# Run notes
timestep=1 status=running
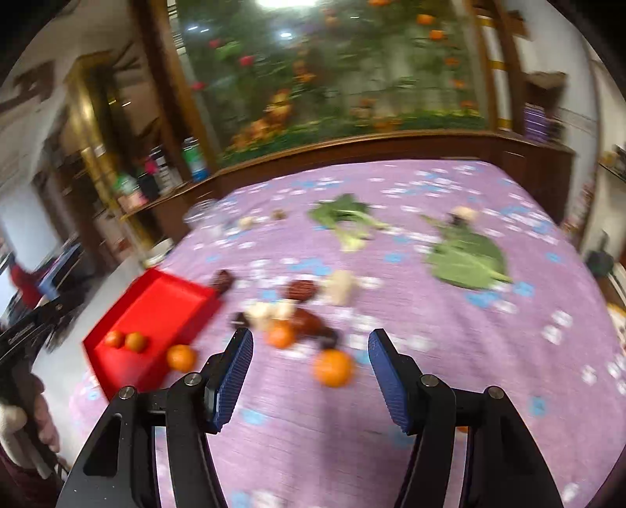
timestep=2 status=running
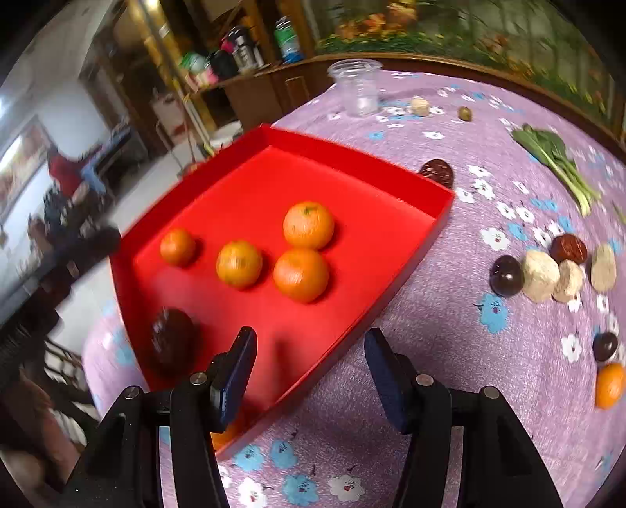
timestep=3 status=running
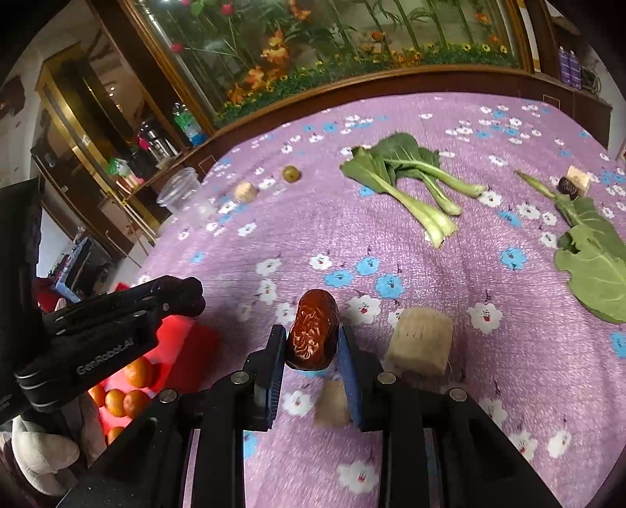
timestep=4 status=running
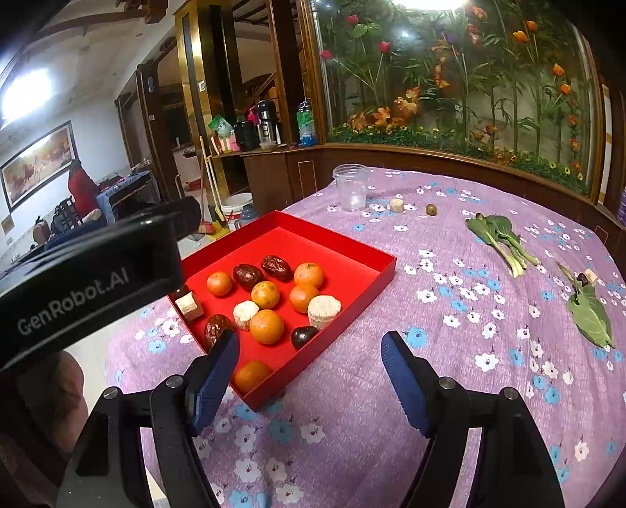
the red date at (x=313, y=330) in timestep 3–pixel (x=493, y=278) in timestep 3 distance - 5 in
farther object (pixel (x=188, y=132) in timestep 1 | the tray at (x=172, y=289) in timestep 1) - pixel (x=188, y=132) in timestep 1
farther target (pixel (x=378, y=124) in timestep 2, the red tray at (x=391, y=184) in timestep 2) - pixel (x=378, y=124) in timestep 2
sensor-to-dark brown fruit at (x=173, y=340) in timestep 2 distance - 5 in
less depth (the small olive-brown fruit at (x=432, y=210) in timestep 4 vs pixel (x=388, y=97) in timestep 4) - the small olive-brown fruit at (x=432, y=210) in timestep 4
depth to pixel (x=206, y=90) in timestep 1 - 44 in
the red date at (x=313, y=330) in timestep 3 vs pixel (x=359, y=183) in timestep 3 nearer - the red date at (x=313, y=330) in timestep 3
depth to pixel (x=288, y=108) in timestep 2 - 48 in
